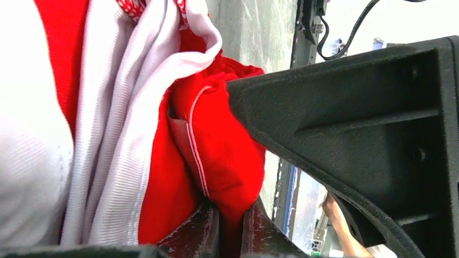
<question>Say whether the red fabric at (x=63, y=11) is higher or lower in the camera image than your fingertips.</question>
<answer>In the camera image, the red fabric at (x=63, y=11) appears higher than the fingertips.</answer>
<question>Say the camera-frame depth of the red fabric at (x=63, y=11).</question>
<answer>From where the picture was taken, the red fabric at (x=63, y=11) is about 7.0 cm away.</answer>
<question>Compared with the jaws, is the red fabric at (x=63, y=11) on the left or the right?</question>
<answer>Relative to the gripper, the red fabric at (x=63, y=11) is on the left.</answer>
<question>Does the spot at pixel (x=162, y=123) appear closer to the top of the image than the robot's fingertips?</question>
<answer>Yes.</answer>
